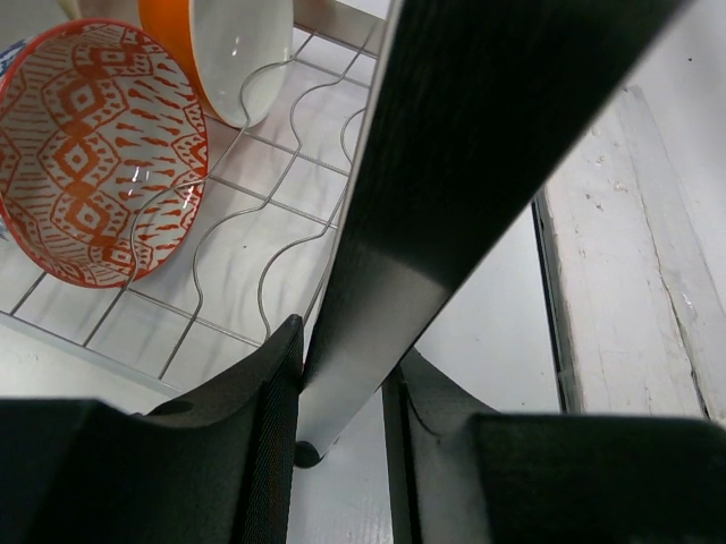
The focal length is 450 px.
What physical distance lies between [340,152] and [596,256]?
0.215 metres

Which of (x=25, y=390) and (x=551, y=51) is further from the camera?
(x=25, y=390)

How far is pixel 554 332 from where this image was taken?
1.015 ft

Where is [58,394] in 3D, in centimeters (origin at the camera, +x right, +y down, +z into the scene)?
(-16.3, 6.5, 23.7)

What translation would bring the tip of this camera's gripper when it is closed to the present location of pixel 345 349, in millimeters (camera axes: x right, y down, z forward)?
(2, -1, -49)

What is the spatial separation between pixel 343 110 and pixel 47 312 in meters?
0.263

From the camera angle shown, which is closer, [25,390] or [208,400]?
[208,400]

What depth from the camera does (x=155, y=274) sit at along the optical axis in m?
0.277

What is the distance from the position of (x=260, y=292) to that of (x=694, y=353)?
0.311 meters

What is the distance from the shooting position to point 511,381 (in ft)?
0.940

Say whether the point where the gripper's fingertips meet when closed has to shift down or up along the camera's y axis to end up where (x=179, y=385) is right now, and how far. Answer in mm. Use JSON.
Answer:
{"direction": "down", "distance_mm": 45}

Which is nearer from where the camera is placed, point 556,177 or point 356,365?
point 356,365

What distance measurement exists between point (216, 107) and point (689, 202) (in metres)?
0.412

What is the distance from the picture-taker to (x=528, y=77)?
0.143 feet

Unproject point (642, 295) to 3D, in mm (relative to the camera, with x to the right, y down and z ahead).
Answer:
(212, 15, 332)

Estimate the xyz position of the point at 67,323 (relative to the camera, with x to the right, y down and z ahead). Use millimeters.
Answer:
(-170, 28, 255)

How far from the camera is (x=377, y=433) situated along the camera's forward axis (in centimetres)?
25.7

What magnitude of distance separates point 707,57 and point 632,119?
202 millimetres

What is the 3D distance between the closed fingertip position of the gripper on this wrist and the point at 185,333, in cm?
15.1

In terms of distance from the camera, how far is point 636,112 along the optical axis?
0.445 meters

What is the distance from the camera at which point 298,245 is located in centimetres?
30.7

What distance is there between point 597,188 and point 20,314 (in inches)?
16.85

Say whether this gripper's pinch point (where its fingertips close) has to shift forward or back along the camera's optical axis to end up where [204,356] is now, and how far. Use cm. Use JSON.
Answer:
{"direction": "forward", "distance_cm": 11.1}

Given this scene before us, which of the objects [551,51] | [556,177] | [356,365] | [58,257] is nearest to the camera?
[551,51]

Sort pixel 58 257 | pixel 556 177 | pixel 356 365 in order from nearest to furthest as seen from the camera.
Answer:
pixel 356 365
pixel 58 257
pixel 556 177

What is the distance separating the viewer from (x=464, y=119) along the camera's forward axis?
4.9cm

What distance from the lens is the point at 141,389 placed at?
0.807 feet
